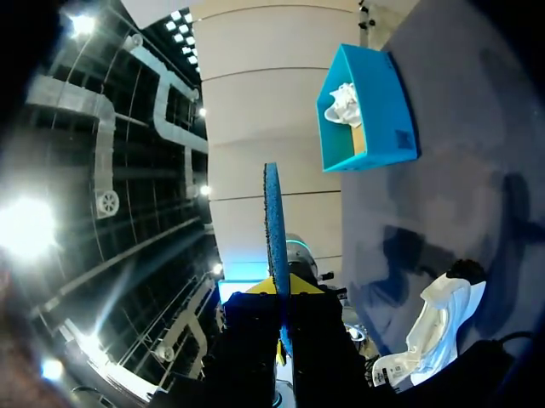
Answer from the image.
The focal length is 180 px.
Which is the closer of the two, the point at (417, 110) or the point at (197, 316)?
point at (417, 110)

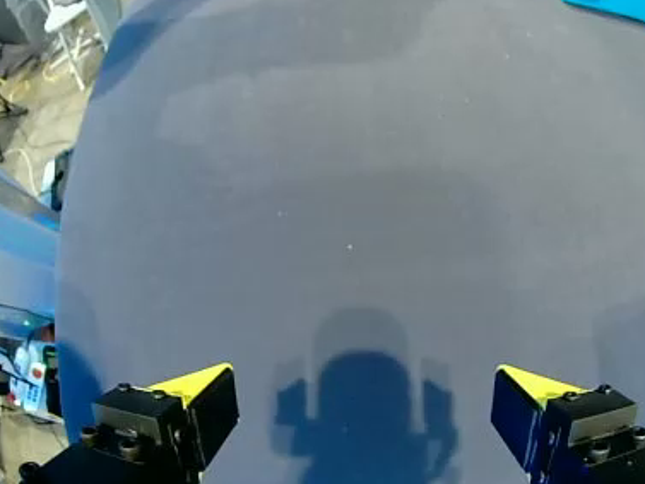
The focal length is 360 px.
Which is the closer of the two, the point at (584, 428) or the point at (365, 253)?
point at (584, 428)

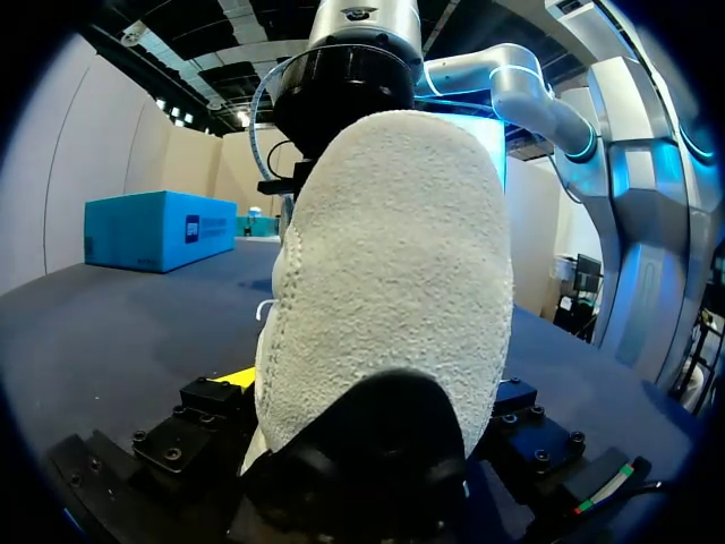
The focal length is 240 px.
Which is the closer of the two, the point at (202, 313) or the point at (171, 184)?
point at (202, 313)

